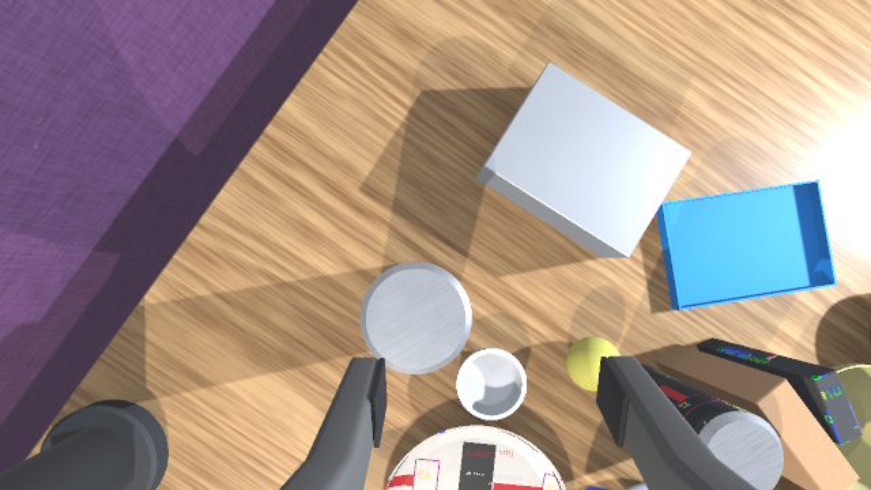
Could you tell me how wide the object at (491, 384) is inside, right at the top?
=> ~49 mm
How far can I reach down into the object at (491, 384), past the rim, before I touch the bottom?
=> ~16 mm
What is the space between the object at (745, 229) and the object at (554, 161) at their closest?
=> ~15 mm
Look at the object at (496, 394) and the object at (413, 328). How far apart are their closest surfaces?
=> ~27 mm
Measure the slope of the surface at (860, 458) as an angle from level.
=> ~46°
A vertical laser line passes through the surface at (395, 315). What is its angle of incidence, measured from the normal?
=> ~0°
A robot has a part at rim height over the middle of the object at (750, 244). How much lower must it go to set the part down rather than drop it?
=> ~10 mm
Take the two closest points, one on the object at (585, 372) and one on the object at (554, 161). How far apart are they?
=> ~65 mm
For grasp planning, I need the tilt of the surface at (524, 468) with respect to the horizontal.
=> ~2°
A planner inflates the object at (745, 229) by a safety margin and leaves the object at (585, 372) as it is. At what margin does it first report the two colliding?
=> ~66 mm
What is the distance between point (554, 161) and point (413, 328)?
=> ~169 mm
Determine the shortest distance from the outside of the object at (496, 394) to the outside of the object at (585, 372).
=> ~34 mm
